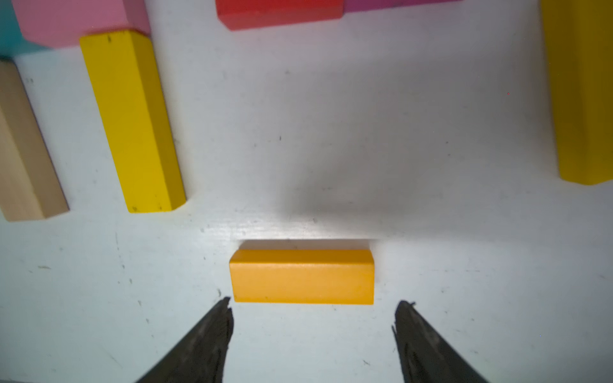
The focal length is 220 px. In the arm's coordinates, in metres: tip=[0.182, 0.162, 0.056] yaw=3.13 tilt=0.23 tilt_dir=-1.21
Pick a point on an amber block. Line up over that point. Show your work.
Amber block: at (302, 276)
Where the gripper would land: (311, 267)
Offset right in the image: about -0.005 m
Offset up in the image: about -0.006 m
Image right, in the arm's axes = (cos(yaw), sin(yaw)) = (cos(3.13), sin(3.13)) = (-1.000, 0.012)
Image up, in the arm's axes = (-sin(yaw), cos(yaw)) = (-0.012, -1.000)
Move = offset right * image right + offset up * image up = -0.005 * (-1.000, 0.012) + (-0.006) * (-0.012, -1.000) = (0.005, 0.006) m
Goal = tip + move = (0.182, 0.162) + (0.005, 0.006) = (0.187, 0.168) m
Distance to move = sqrt(0.005^2 + 0.006^2) = 0.008 m
Lined up before the move (within 0.02 m)? 0.008 < 0.02, so yes
